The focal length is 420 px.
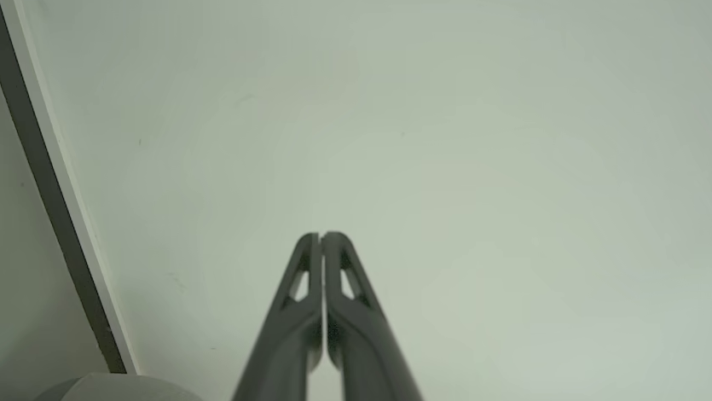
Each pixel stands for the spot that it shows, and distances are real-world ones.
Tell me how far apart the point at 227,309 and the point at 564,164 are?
66.0 centimetres

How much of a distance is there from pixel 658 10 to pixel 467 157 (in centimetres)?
30.4

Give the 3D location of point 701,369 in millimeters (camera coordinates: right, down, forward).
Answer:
(746, 365, 930)

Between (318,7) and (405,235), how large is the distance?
1.298ft

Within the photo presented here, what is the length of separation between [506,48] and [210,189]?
497 millimetres

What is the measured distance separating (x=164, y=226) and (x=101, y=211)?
4.39 inches

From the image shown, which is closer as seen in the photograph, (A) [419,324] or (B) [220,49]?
(B) [220,49]

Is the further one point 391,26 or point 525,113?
point 525,113

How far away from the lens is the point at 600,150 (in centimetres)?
67.4

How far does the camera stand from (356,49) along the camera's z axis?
0.59m

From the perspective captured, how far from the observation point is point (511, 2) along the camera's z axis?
569 millimetres

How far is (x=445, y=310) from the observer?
0.83 m

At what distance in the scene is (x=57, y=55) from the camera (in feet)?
1.83

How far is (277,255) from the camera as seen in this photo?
0.75 meters

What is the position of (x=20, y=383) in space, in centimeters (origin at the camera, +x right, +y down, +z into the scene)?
(-55.7, 30.6, 61.6)

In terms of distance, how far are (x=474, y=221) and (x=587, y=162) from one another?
0.19m

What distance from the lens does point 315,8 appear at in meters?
0.56

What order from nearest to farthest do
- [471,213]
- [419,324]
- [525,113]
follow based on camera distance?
[525,113] < [471,213] < [419,324]

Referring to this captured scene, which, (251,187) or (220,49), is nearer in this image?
(220,49)

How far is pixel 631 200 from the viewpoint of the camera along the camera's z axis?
718mm

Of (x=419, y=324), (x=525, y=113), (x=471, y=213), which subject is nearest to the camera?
(x=525, y=113)

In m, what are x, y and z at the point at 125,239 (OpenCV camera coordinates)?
(-0.421, 0.071, 0.721)

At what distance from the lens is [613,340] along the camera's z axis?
2.883ft
